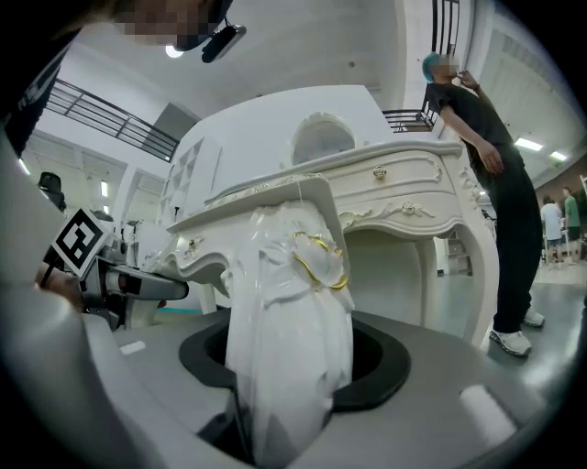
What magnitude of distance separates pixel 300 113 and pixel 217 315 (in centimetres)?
156.5

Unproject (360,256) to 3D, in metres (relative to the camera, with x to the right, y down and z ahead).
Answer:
(0.312, 0.092, 0.604)

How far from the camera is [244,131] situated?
126.9cm

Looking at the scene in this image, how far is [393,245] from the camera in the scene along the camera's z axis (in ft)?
1.800

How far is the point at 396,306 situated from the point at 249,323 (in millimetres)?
733

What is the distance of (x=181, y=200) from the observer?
1061mm

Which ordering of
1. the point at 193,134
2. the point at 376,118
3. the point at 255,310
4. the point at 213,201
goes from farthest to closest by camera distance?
the point at 193,134
the point at 376,118
the point at 213,201
the point at 255,310

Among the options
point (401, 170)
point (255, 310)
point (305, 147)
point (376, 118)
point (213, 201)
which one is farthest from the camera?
point (305, 147)

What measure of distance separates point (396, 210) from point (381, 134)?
77.7 centimetres

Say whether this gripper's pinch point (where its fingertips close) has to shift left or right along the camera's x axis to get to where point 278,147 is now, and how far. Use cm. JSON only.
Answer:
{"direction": "left", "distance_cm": 12.2}

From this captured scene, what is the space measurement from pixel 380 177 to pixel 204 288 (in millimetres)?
686

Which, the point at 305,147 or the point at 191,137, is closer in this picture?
the point at 305,147

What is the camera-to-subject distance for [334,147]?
2.981 feet

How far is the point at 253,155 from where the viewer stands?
3.696 feet

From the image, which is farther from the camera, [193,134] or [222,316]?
[193,134]

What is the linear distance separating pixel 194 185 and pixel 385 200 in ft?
4.927

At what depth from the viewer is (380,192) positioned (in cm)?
27.9

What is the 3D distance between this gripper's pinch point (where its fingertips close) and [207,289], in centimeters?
53.5

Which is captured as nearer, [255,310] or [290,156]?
[255,310]

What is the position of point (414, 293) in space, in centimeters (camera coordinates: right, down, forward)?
(55.3, 26.0, 49.1)

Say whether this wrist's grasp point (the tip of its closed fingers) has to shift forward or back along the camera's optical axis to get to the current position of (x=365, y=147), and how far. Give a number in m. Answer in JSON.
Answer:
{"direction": "forward", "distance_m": 0.183}

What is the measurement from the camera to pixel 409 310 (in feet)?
1.607

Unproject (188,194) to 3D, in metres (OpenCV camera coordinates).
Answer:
(-0.976, -0.396, 1.070)

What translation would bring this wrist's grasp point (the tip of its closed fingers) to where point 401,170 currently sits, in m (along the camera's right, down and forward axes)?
(0.254, -0.206, 0.146)

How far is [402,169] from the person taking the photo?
0.252 metres

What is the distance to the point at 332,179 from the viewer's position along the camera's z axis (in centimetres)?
34.7

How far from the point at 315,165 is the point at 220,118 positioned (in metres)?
2.460
